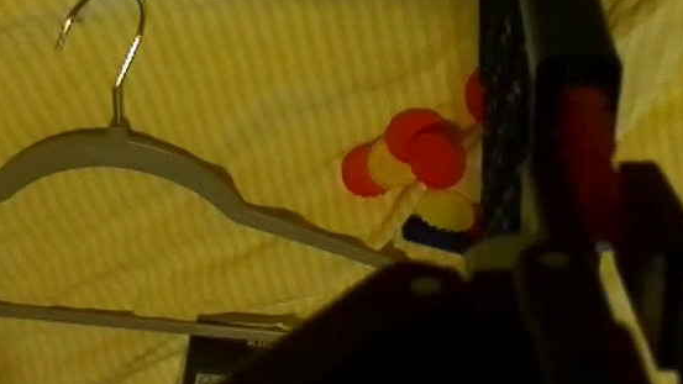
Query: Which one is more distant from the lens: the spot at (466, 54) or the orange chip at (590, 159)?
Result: The spot at (466, 54)
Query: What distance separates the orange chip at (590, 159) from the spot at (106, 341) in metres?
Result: 0.452 metres
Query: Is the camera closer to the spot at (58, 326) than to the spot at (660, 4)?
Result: No
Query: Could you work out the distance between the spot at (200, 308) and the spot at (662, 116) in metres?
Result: 0.284 metres
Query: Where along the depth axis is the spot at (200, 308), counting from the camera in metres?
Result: 0.548 metres
